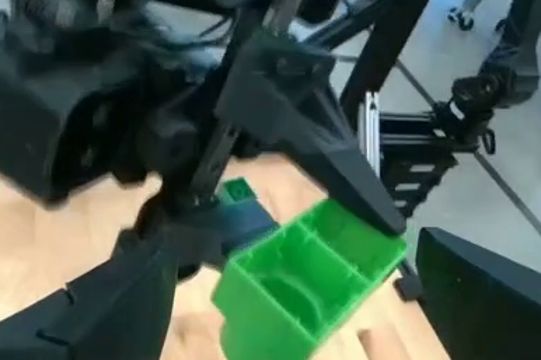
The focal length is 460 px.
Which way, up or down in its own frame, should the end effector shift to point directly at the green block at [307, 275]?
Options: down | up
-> down
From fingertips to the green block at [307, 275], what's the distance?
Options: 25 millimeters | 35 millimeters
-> 35 millimeters
